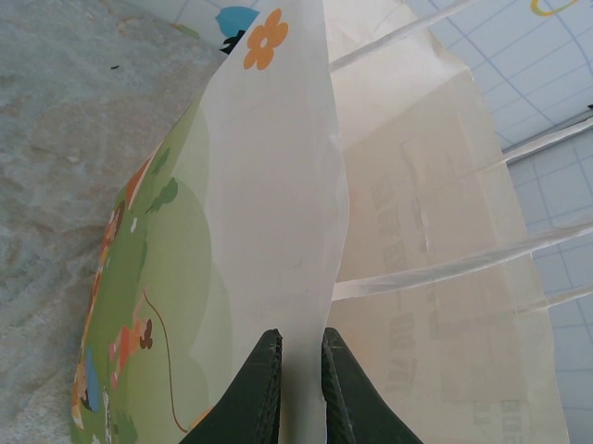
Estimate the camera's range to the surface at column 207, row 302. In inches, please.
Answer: approx. 5.2 inches
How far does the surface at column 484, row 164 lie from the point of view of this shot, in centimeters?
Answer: approx. 21.3 centimeters
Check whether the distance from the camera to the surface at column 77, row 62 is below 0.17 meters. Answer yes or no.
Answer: no
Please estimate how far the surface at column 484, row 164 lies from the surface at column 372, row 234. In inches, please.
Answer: approx. 3.2 inches
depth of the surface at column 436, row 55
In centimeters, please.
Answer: approx. 20.0 centimeters
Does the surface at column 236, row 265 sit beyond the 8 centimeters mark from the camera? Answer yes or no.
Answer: yes
